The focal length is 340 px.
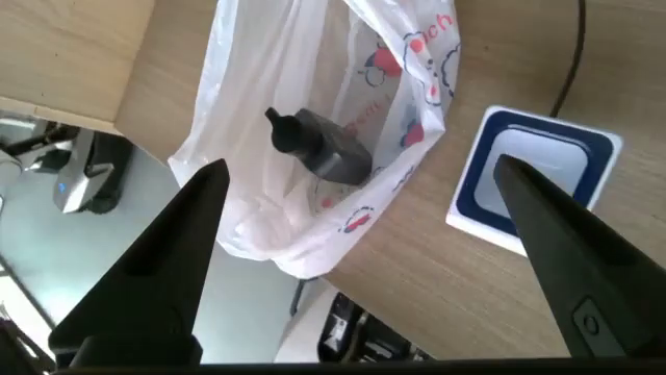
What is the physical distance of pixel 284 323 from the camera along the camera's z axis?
50.61 inches

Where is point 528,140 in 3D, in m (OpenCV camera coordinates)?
(0.148, -0.035, 0.256)

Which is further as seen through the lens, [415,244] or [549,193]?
[415,244]

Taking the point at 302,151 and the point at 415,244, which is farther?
the point at 415,244

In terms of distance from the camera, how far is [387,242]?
365 mm

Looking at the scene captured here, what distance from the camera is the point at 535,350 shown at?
0.971 ft

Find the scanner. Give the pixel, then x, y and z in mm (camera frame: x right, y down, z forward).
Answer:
[555,156], at (163, -22, 248)

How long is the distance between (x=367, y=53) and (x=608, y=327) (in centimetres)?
35.8

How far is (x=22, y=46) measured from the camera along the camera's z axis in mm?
476

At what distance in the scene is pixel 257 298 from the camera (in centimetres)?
134.8

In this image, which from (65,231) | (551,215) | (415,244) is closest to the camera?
(551,215)

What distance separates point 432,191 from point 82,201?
5.706 ft

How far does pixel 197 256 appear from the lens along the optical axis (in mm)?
97

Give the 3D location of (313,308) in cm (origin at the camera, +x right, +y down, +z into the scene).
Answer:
(-6.4, 41.0, 114.1)

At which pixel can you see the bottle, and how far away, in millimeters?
(325, 146), 293 millimeters

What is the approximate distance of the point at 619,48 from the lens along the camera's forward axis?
0.288m

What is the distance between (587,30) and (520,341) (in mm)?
282

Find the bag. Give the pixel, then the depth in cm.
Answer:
[273,225], 35.0 cm

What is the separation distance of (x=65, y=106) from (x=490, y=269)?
2.176ft

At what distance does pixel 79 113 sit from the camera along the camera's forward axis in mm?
569
